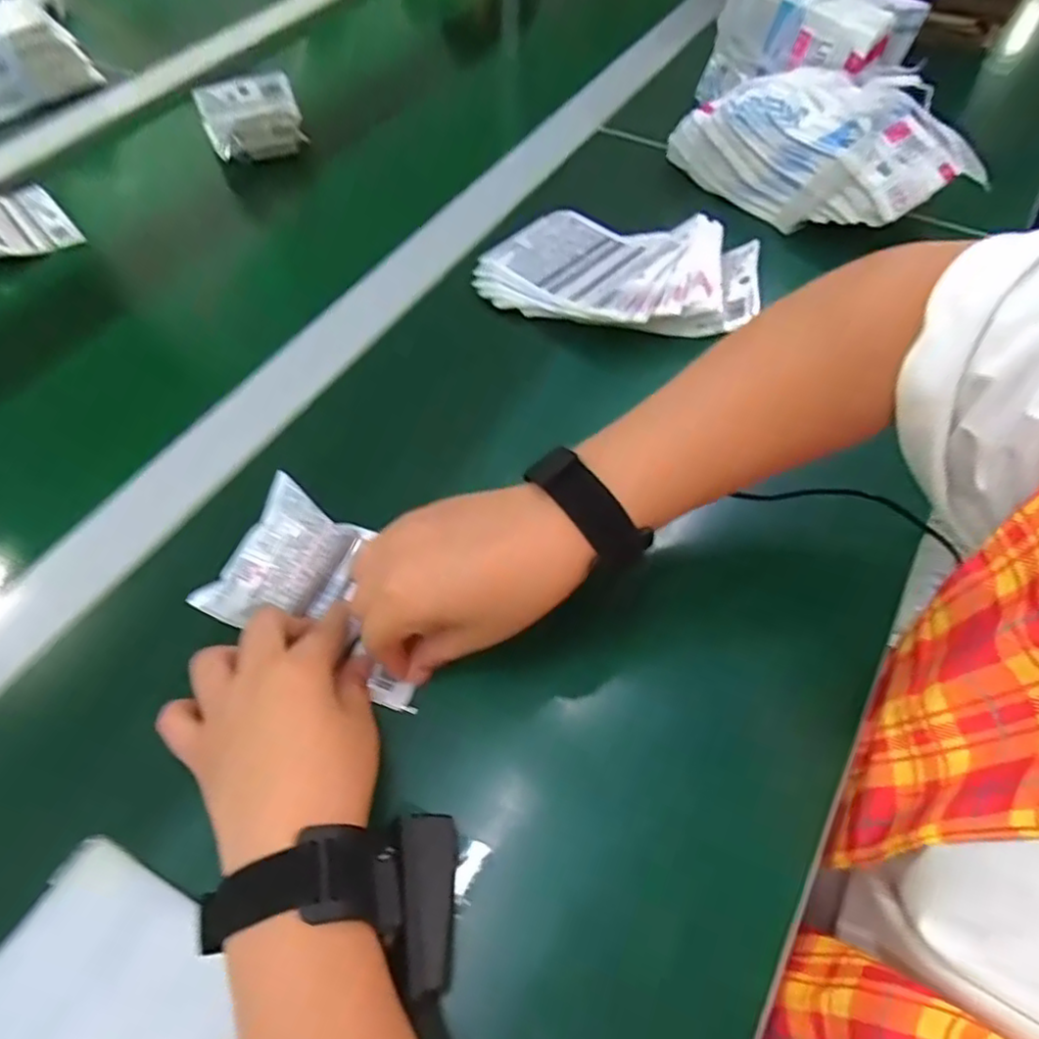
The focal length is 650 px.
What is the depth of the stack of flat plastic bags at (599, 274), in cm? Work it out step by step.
Edge pixels: (474, 271), (759, 278)
True size ≈ 22.4 cm
Apparent size = √((759 − 474)² + (278 − 271)²) = 285 px
Depth = focal length × true size / apparent size = 650 × 22.4 / 285 = 51.1 cm
